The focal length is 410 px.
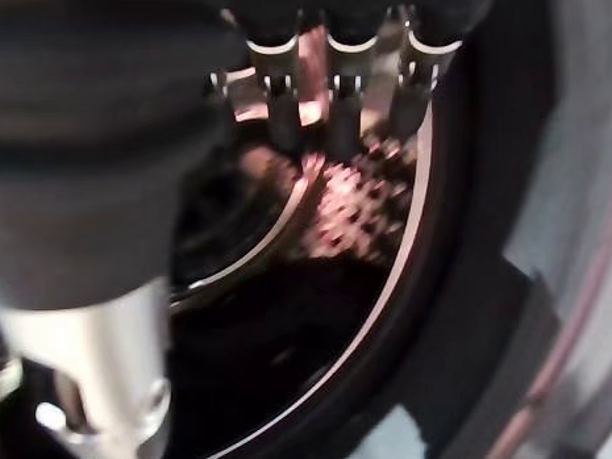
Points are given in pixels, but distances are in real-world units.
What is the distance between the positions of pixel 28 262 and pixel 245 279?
18.45 inches

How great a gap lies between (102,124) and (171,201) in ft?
0.060

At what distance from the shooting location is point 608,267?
151 mm

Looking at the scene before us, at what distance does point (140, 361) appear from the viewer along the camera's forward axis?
0.267ft

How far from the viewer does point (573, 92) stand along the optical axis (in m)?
0.141

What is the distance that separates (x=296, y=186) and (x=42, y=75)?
0.520 meters

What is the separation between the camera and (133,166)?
6.0 cm

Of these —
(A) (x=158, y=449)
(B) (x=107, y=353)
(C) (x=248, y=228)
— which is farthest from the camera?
(C) (x=248, y=228)

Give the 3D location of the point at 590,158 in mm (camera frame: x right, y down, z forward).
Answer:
(93, -23, 142)

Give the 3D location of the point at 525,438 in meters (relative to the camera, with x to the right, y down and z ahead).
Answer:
(0.085, 0.081, 0.163)

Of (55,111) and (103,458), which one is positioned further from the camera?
(103,458)

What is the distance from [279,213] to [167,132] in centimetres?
50.7

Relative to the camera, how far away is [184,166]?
67mm

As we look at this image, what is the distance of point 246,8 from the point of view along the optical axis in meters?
0.071

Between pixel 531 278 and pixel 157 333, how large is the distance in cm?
14.0

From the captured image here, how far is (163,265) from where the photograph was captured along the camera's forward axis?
7.5 cm

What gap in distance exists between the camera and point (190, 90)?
6.2 centimetres

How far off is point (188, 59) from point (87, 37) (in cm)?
1.4

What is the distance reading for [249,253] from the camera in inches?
22.46

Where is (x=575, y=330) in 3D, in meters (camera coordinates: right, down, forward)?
(0.097, 0.037, 0.154)

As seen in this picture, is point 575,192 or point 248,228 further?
point 248,228

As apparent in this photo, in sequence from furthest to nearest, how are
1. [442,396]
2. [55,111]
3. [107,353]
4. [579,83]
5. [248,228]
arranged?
[248,228] → [442,396] → [579,83] → [107,353] → [55,111]

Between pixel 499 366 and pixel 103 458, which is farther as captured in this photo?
pixel 499 366
